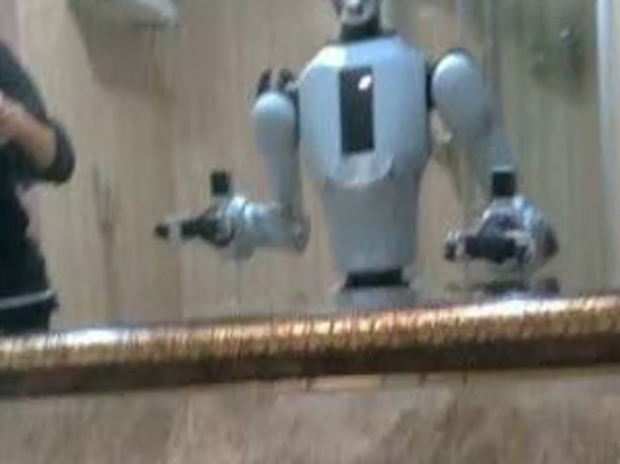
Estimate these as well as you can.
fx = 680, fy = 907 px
Checking: how far is the spot at 65,342 from my camera right now (inches)? Tell me briefly.

Approximately 27.2 in.

Compare the depth of the spot at 326,201 and the spot at 494,367. Which is farther? Answer in a sentence.

The more distant is the spot at 326,201.

How much distance separates the camera from the spot at 15,135 (inches)? Tell me briefly.

About 62.8 in from the camera.

How far apart, point to point, are the spot at 326,201 and the spot at 314,365 (inches)? Answer in a sentence.

They're about 32.8 in apart.

Please report the distance between the lens and the spot at 509,15. Measure in inches. Tell me briefly.

Estimated at 22.5 in.

